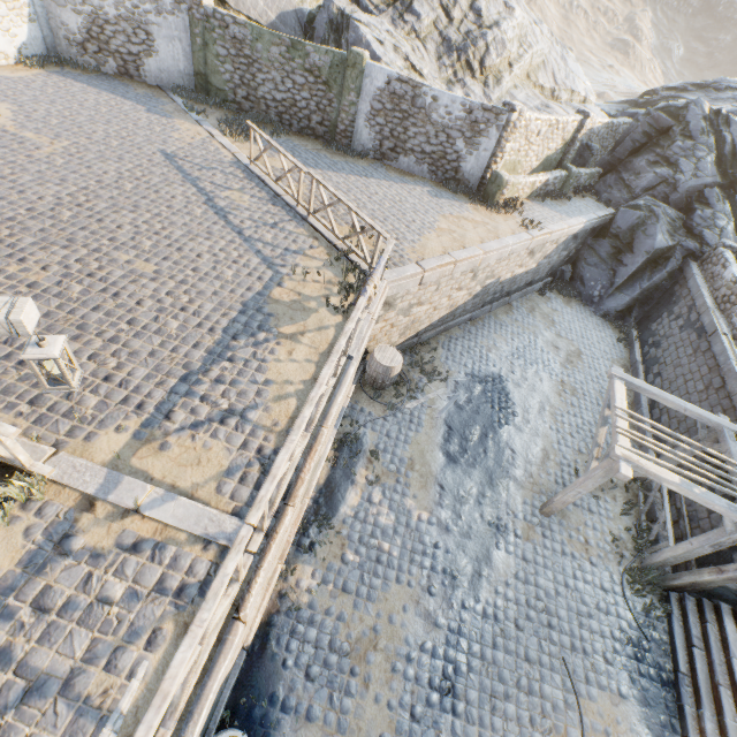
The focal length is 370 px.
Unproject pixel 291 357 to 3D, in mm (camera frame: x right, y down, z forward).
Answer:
(-1482, -212, 7133)

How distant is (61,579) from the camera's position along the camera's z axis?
4145 millimetres

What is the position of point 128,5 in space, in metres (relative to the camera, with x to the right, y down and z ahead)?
(-8.95, -13.55, 13.74)

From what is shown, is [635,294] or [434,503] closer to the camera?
[434,503]

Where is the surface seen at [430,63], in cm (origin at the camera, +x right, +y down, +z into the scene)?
(293, -1450, 1755)

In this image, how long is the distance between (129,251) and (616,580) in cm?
1384

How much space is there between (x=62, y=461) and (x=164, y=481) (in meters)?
1.31

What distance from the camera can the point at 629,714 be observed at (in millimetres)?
7309

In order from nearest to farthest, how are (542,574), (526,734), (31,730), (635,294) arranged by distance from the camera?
(31,730)
(526,734)
(542,574)
(635,294)

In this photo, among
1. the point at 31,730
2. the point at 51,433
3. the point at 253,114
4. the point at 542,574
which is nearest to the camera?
the point at 31,730

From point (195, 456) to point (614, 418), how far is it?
8.89 meters

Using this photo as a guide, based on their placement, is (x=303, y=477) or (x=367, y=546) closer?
(x=303, y=477)

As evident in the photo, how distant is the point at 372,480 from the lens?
9.21m

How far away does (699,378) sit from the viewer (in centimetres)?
1203

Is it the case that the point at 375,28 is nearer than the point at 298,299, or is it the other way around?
the point at 298,299

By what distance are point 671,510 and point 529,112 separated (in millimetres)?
14424

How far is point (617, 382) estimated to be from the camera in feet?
31.0

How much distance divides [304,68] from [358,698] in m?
19.0

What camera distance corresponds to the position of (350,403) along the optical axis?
1087 centimetres

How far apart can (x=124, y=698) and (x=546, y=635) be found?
26.1 ft

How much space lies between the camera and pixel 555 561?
9070 mm

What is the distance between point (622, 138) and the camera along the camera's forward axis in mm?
20125

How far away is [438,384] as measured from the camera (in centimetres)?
1223
